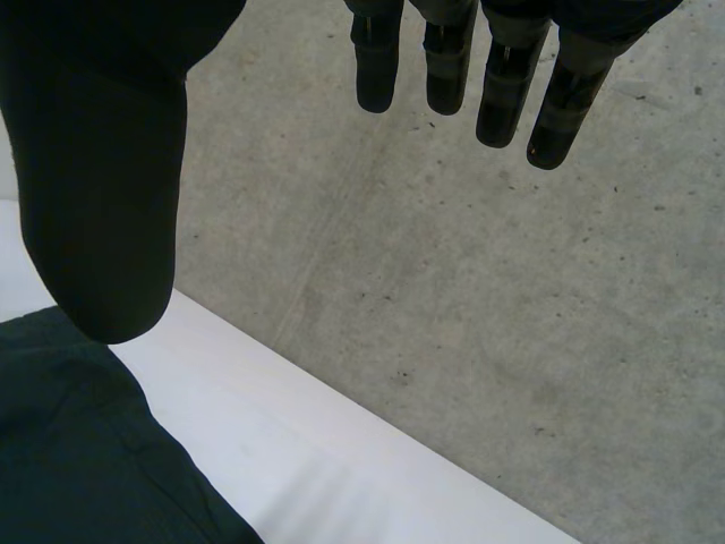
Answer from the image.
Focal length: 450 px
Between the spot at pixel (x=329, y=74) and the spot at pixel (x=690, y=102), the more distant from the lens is the spot at pixel (x=329, y=74).
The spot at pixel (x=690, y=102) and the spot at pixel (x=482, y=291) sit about 34.9 centimeters from each other.
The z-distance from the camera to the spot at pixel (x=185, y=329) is 64.2 centimeters.
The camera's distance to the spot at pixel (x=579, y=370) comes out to 59.8 centimeters.
